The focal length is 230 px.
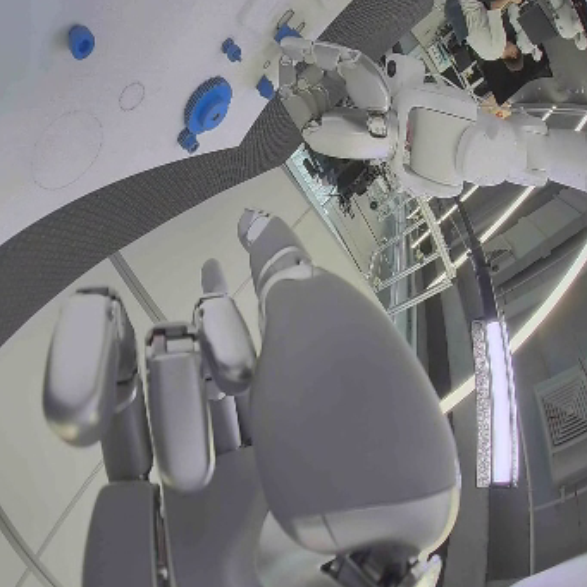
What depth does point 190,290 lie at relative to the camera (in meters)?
1.016

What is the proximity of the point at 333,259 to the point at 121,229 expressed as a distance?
1.264 m

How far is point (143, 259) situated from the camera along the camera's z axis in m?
0.880

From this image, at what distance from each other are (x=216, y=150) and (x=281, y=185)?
3.429 feet

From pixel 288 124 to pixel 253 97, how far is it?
228 millimetres

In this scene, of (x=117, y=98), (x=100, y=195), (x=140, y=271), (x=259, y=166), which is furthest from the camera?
(x=140, y=271)

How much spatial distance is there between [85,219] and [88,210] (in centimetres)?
1.1

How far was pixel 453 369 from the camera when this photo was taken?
215.6 centimetres

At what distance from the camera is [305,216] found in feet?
4.543

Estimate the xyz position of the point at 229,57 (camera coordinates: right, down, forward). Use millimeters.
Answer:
(-60, -188, 181)

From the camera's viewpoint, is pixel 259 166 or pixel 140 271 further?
pixel 140 271

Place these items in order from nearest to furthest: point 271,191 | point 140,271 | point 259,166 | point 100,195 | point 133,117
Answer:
1. point 133,117
2. point 100,195
3. point 259,166
4. point 140,271
5. point 271,191

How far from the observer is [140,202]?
284 mm

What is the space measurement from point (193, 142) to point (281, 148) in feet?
1.461

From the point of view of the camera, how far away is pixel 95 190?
182mm

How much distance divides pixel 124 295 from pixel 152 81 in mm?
882

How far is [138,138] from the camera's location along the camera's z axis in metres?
0.187

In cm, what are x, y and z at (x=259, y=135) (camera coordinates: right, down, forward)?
(-6.9, -26.4, 44.0)

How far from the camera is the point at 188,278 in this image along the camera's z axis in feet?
3.343

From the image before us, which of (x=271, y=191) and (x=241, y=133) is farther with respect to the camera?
(x=271, y=191)

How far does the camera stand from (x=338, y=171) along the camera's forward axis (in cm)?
189.1

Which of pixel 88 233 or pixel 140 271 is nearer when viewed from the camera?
pixel 88 233

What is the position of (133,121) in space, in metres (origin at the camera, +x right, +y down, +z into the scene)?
(-0.146, -0.131, 0.163)
